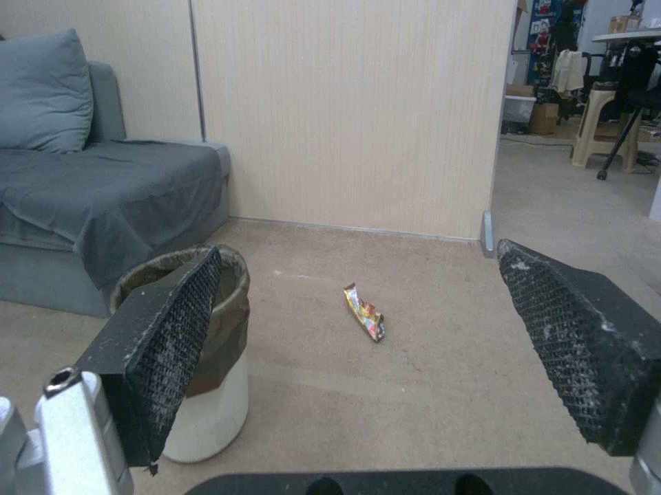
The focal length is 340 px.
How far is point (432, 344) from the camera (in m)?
0.949
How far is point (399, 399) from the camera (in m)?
0.796
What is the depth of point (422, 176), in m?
1.469
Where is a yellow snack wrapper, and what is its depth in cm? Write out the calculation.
Location: (364, 313)
Opposite edges: (344, 287), (384, 335)
Span in the image = sqrt((384 - 344)^2 + (335 - 287)^2) = 62 px
Actual span ≈ 19.1 cm
Distance from the camera = focal length * actual span / span in the image = 340 * 19.1 / 62 = 104.7 cm
